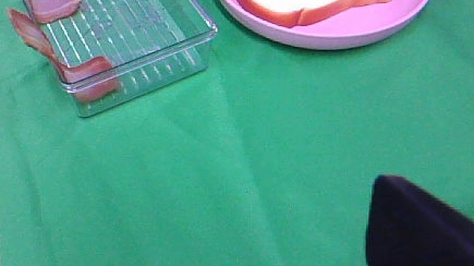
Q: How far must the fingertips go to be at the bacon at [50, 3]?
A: Distance from the claw tips to the bacon at [50, 3] is estimated at 43.8 cm.
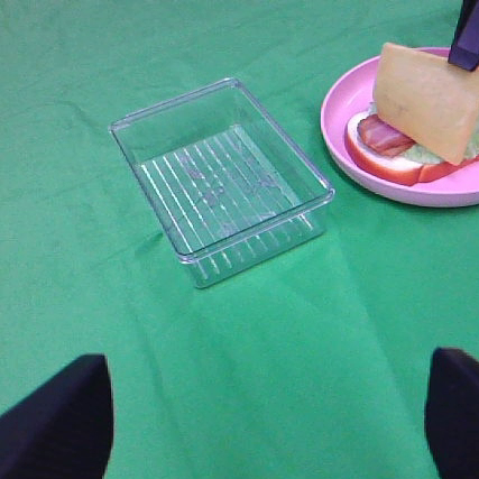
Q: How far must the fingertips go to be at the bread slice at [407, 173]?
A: Distance from the claw tips to the bread slice at [407, 173] is estimated at 38.8 cm.
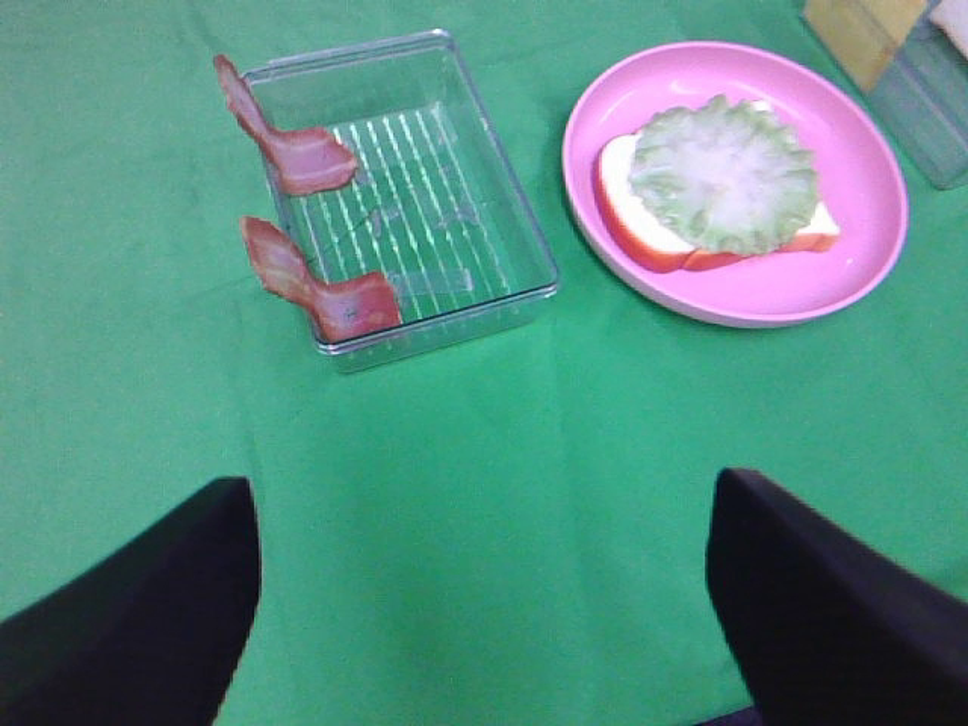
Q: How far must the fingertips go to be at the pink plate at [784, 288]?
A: Distance from the claw tips to the pink plate at [784, 288] is estimated at 38.4 cm.
